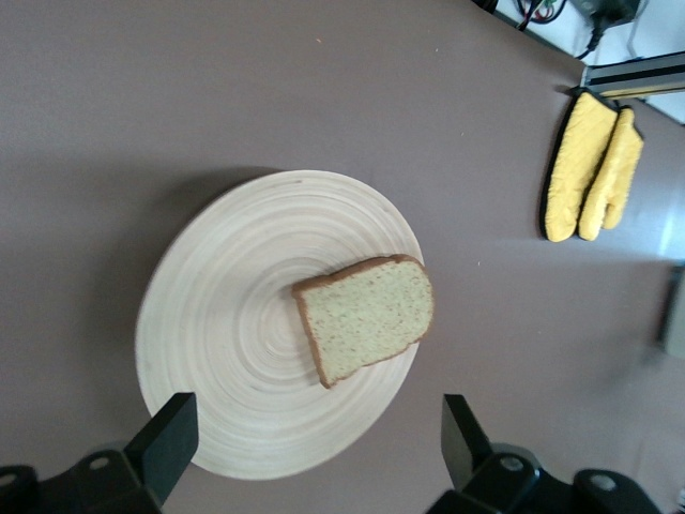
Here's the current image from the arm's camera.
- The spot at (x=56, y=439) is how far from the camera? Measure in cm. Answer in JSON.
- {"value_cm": 33.4}
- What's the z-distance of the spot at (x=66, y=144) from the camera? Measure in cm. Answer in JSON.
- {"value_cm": 29.9}
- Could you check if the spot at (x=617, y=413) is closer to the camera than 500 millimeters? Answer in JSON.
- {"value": false}
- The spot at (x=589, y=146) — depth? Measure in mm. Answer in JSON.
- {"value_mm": 652}
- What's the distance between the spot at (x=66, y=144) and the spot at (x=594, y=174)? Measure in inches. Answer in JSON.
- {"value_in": 28.6}
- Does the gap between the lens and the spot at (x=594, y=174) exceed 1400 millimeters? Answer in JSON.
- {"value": false}
